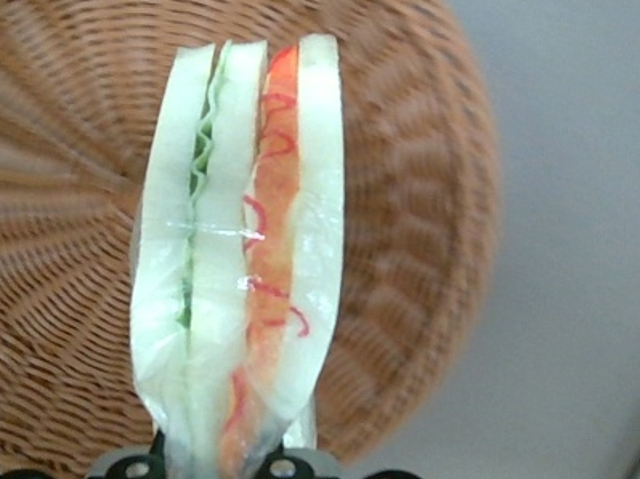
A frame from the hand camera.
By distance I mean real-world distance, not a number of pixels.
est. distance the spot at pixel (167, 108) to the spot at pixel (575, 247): 25 cm.
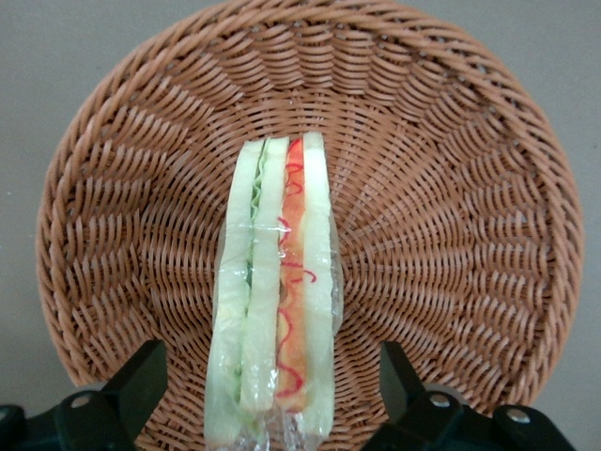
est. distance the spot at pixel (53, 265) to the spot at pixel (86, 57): 13 cm.
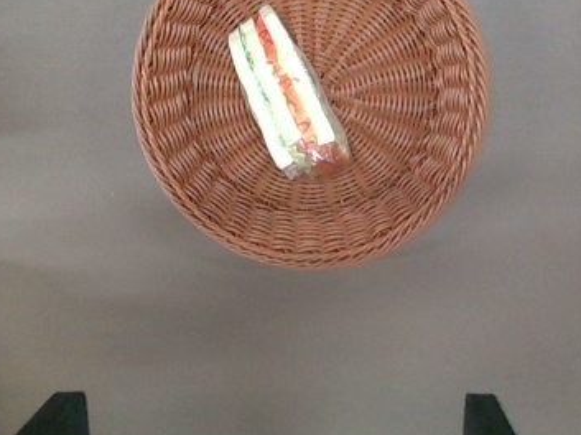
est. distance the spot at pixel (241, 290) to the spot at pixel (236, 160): 13 cm.
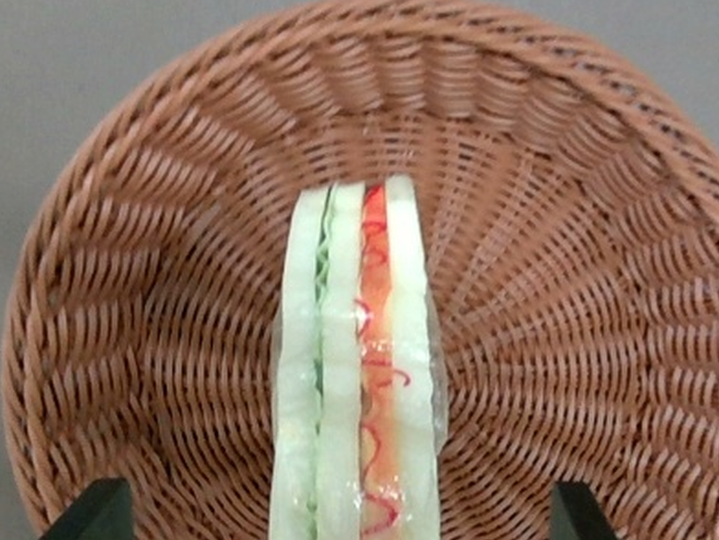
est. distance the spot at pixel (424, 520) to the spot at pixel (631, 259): 15 cm.
